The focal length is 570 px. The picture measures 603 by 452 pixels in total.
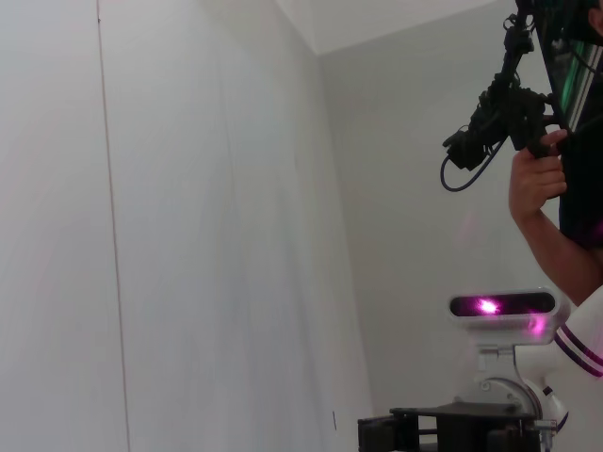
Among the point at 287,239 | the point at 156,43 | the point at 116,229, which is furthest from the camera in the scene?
the point at 287,239

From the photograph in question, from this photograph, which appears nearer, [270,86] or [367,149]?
[270,86]

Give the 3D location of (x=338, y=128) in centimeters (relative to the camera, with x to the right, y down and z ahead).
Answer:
(14.4, -33.1, 189.2)

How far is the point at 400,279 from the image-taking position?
5.856 ft

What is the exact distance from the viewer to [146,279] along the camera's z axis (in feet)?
2.518

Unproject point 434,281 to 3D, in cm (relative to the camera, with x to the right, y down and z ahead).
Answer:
(42.8, 16.1, 176.3)

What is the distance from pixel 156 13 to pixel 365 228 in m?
1.059

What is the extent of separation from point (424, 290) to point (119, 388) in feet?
4.079

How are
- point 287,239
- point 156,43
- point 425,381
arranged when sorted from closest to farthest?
point 156,43 < point 287,239 < point 425,381

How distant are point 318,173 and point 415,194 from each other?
0.353 m

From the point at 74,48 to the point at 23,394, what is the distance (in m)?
0.421

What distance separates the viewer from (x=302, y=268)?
1364mm

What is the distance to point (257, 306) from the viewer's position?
3.538 ft

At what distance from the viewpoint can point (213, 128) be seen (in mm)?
1046

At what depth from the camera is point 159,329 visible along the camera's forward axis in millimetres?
773

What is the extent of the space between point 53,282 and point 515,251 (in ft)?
4.745

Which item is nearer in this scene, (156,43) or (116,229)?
(116,229)

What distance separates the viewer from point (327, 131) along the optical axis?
72.81 inches

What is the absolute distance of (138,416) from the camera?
69.9cm

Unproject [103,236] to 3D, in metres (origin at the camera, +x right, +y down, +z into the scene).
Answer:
(-0.234, 0.010, 0.703)

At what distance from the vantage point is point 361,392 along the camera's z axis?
64.54 inches

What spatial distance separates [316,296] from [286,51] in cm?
68.5

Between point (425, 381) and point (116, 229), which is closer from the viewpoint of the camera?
point (116, 229)
